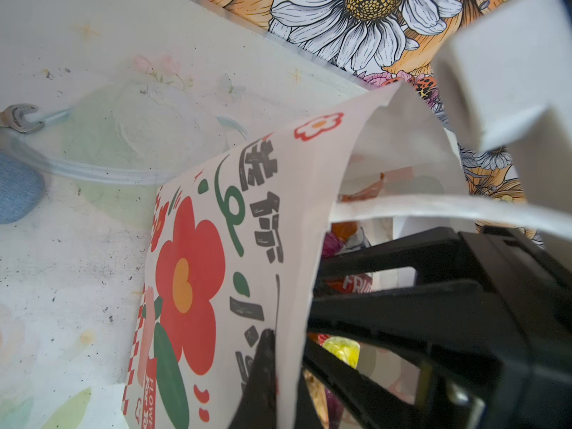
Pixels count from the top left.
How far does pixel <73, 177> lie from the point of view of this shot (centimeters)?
Maybe 26.2 cm.
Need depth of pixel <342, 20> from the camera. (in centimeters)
That's 46.1 cm.
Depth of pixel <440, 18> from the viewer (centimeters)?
46.2 cm or so.
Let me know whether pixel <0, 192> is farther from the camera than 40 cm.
no
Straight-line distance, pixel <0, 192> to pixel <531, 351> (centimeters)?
Approximately 35.4 cm.
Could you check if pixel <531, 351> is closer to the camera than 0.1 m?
yes
